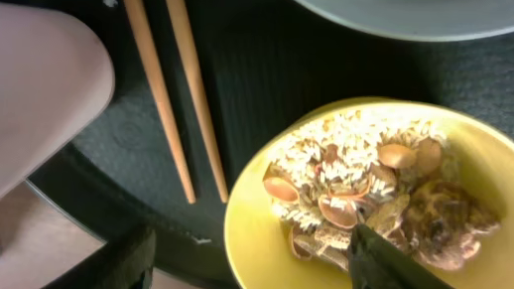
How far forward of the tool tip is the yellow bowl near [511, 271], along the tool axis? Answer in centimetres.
1.2
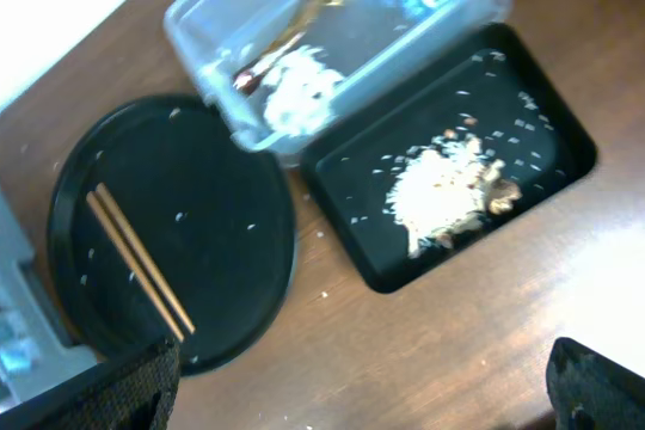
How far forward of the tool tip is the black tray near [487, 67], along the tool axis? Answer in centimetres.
39.2
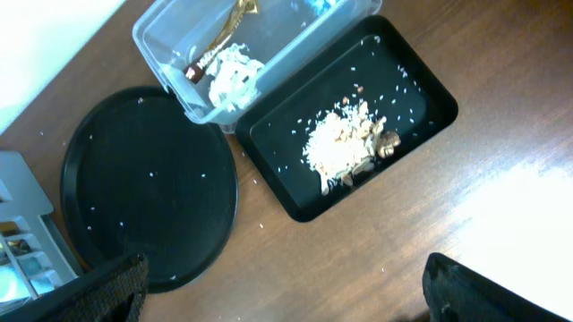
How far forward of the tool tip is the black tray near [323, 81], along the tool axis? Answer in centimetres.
38.7
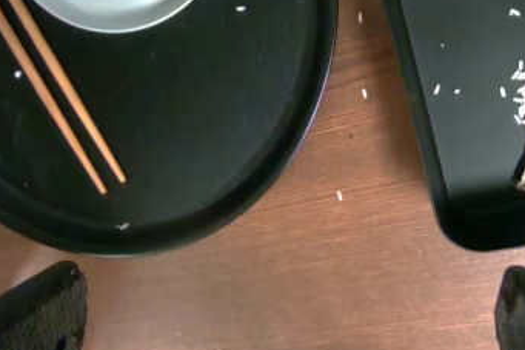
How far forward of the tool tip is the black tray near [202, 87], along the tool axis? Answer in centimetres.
25.2
